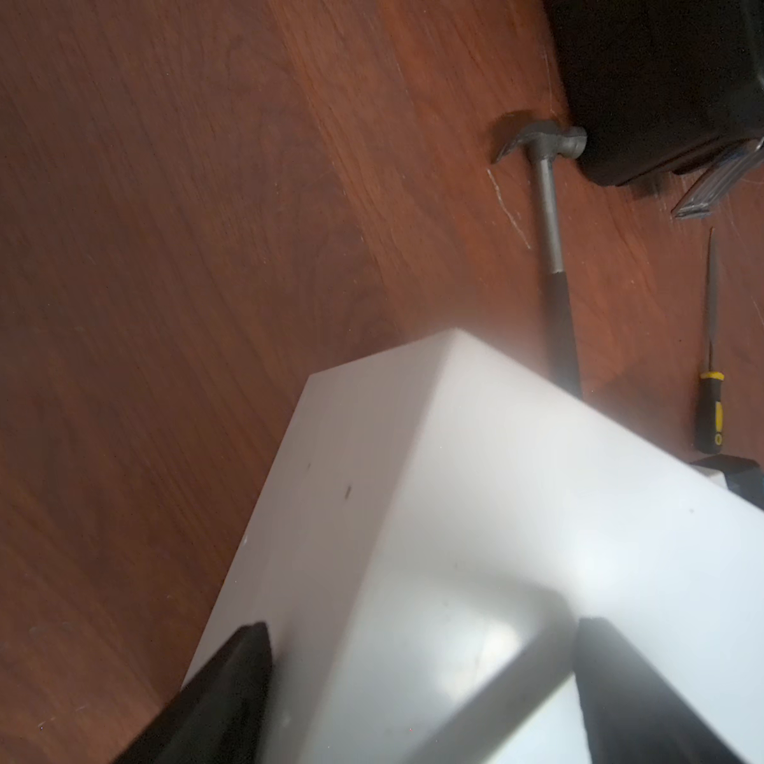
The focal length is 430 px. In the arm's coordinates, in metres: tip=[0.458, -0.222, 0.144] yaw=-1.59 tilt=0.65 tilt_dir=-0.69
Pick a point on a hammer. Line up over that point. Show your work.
Hammer: pixel (547, 141)
Spot straight below the gripper: (427, 630)
Error right in the picture ≈ 0.135 m
Error up in the picture ≈ 0.195 m
Picture right, in the arm's axes = (cos(yaw), sin(yaw)) = (cos(-1.59), sin(-1.59)) = (-0.019, -1.000)
Picture up, in the arm's axes = (-sin(yaw), cos(yaw)) = (1.000, -0.019)
Move = error right × picture right + error up × picture up = 0.135 × (-0.019, -1.000) + 0.195 × (1.000, -0.019) = (0.192, -0.139) m
Goal = tip + move = (0.458, -0.222) + (0.192, -0.139) = (0.650, -0.361) m
Length of the move = √(0.192² + (-0.139)²) = 0.237 m
Lined up before moving (within 0.02 m)? 0.237 ≥ 0.02, so no
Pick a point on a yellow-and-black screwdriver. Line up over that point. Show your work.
Yellow-and-black screwdriver: pixel (708, 417)
Spot straight below the gripper: (427, 630)
Error right in the picture ≈ 0.299 m
Error up in the picture ≈ 0.033 m
Picture right, in the arm's axes = (cos(yaw), sin(yaw)) = (cos(-1.59), sin(-1.59)) = (-0.019, -1.000)
Picture up, in the arm's axes = (-sin(yaw), cos(yaw)) = (1.000, -0.019)
Move = error right × picture right + error up × picture up = 0.299 × (-0.019, -1.000) + 0.033 × (1.000, -0.019) = (0.027, -0.300) m
Goal = tip + move = (0.458, -0.222) + (0.027, -0.300) = (0.485, -0.522) m
Length of the move = √(0.027² + (-0.300)²) = 0.301 m
Lined up before moving (within 0.02 m)? 0.301 ≥ 0.02, so no
